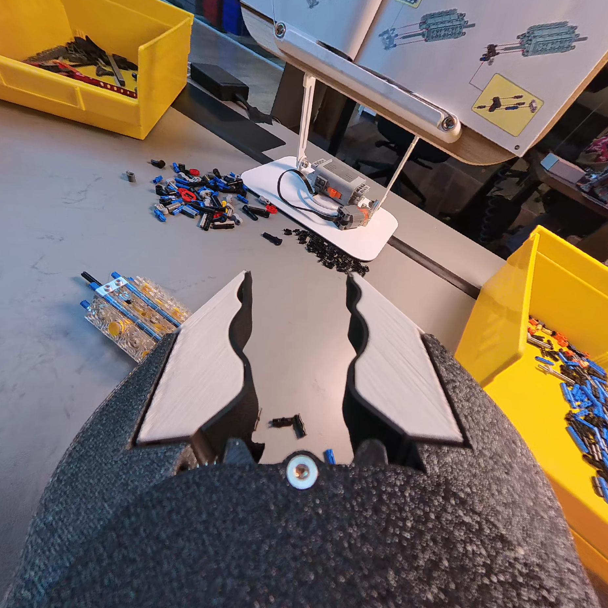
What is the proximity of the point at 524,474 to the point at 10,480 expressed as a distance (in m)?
0.22

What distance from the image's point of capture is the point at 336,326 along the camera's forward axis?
0.882ft

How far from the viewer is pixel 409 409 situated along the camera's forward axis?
68 mm

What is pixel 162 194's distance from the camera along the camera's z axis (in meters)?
0.30

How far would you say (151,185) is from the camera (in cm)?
31.0

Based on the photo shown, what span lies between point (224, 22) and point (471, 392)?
5560 millimetres

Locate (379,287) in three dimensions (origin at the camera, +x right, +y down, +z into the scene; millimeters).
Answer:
(94, -20, 329)

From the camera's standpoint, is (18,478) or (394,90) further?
(394,90)

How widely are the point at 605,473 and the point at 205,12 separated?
5.74 m

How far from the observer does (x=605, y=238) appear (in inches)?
14.42

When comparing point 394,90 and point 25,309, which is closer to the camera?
point 25,309

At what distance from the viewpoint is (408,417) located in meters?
0.07

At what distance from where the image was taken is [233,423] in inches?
2.70

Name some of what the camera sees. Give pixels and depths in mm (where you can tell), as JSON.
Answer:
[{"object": "clear block assembly", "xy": [133, 315]}, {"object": "counter", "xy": [55, 209], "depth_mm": 246}]

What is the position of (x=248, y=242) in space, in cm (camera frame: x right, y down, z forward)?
(-6.4, -7.1, 30.3)

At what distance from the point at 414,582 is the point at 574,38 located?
1.183 ft

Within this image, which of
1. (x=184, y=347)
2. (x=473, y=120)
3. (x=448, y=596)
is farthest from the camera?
(x=473, y=120)

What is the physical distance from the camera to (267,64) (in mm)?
3397
